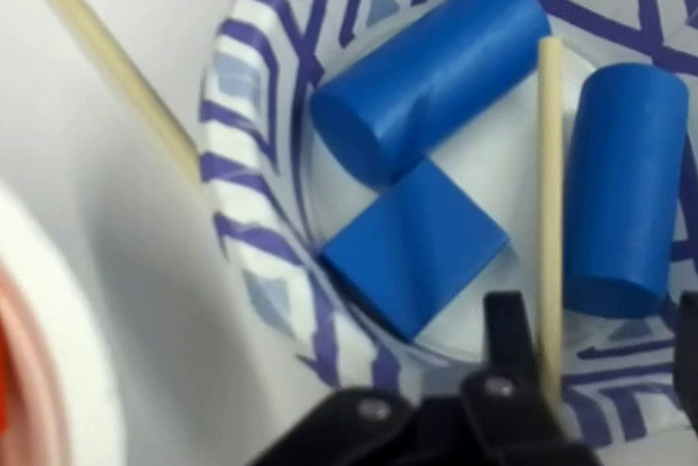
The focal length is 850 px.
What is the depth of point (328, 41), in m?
0.213
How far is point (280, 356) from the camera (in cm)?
20.6
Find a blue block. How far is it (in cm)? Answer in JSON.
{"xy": [411, 251], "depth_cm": 20.0}
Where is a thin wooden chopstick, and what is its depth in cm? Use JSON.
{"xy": [83, 22], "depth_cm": 21.7}
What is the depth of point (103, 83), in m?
0.217
